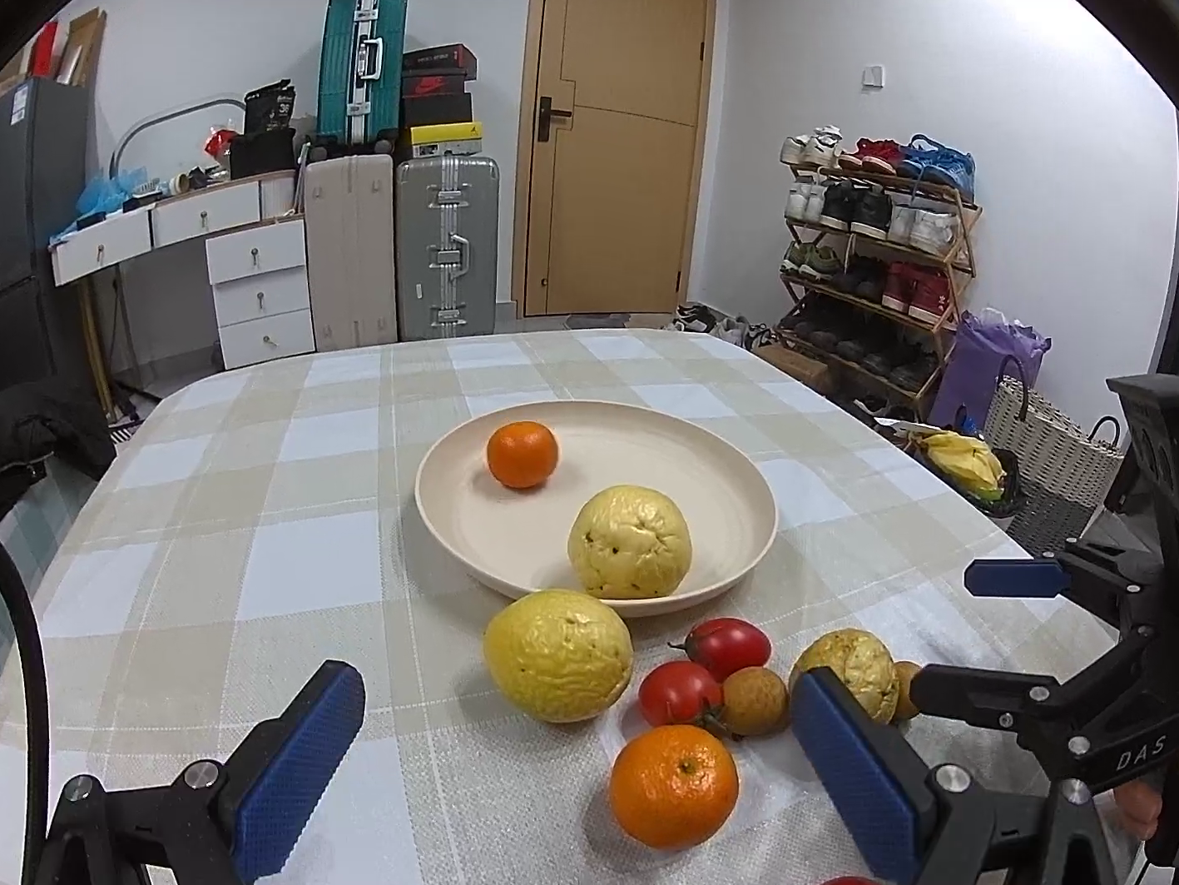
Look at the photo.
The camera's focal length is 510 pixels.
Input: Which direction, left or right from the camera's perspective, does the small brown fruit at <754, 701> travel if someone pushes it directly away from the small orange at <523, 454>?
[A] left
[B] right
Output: [B] right
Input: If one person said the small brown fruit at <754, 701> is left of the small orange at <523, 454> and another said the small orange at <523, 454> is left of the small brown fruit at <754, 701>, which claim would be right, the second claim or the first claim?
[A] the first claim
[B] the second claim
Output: [B] the second claim
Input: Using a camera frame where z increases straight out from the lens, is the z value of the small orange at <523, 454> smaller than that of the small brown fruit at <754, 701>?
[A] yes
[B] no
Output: [B] no
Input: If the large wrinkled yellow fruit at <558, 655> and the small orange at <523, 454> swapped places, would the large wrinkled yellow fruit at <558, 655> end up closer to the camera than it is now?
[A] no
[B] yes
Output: [A] no
